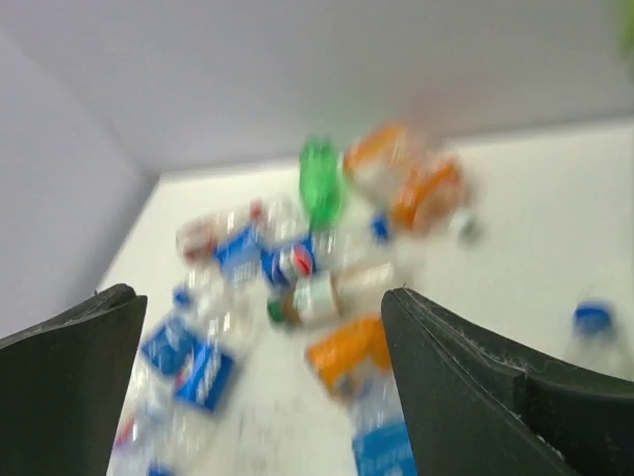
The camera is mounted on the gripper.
1. I need the width of the blue label seen at x=201, y=383. Roughly is fine.
It measures about 6 centimetres.
2. I'd like the distance from the camera to the blue label seen at x=201, y=383. Roughly is fine.
54 centimetres, roughly.
